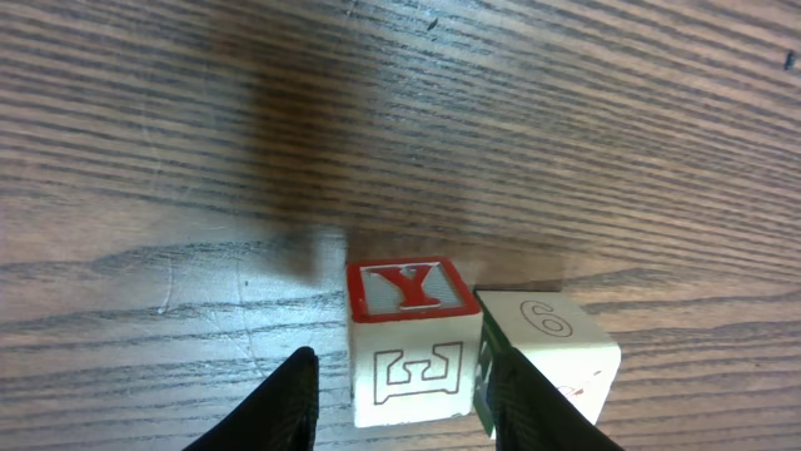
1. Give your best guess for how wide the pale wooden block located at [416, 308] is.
3.0 centimetres.
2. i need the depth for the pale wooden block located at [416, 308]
9.5 centimetres.
